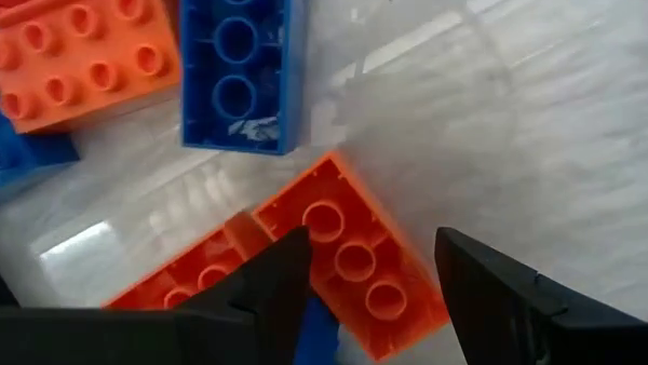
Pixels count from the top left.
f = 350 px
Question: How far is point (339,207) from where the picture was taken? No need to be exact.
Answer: ~0.10 m

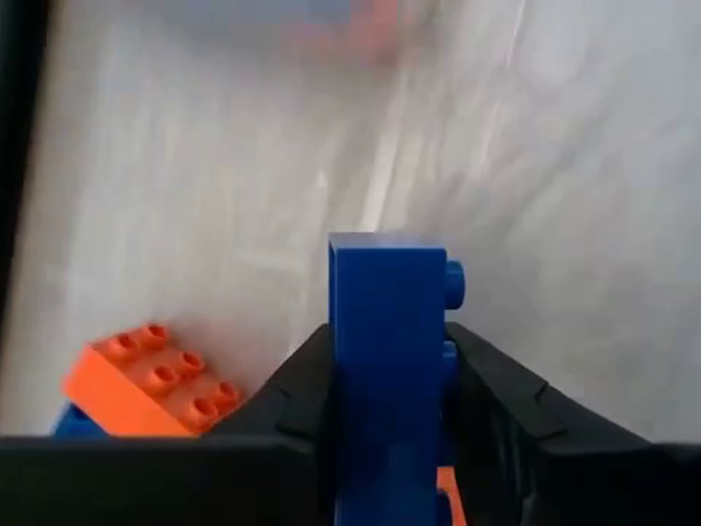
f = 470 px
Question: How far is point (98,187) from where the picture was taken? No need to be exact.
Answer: ~0.17 m

